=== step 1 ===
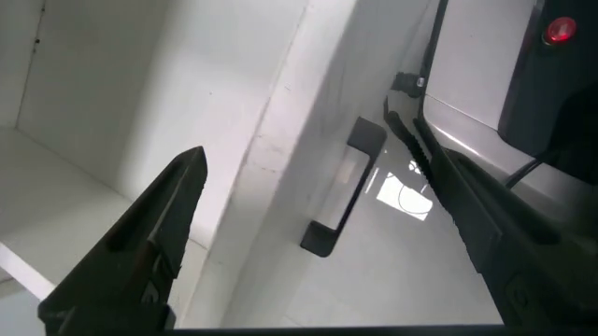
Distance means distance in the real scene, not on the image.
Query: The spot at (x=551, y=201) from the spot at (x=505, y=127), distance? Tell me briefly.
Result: About 100 mm.
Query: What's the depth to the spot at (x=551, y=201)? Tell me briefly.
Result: Close to 355 mm.
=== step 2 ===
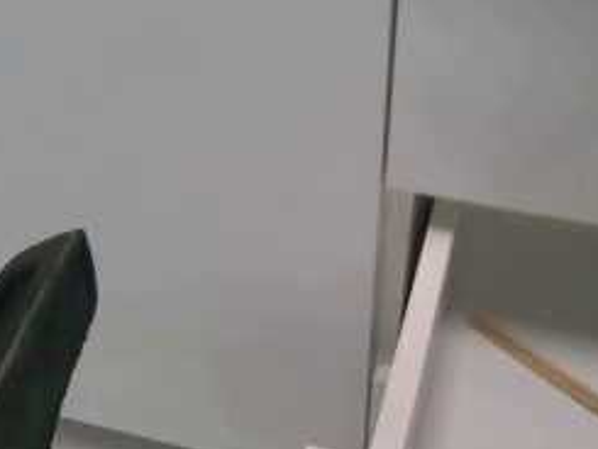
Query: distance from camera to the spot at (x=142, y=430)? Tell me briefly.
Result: That's 825 mm.
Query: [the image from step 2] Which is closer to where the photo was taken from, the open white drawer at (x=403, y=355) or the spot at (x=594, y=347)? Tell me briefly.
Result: That's the open white drawer at (x=403, y=355).
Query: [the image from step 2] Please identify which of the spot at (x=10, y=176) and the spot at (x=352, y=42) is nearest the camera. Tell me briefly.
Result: Closer: the spot at (x=352, y=42)
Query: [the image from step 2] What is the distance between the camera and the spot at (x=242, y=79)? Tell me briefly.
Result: It's about 484 mm away.
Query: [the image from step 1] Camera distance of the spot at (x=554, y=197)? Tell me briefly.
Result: The spot at (x=554, y=197) sits about 354 mm away.
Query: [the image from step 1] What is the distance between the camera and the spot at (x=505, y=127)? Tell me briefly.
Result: I'd estimate 371 mm.
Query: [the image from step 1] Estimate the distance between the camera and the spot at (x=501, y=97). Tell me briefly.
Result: Close to 369 mm.
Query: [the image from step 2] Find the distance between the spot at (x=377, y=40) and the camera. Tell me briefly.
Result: It's about 441 mm away.
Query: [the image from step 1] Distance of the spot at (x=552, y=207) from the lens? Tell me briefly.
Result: I'd say 353 mm.
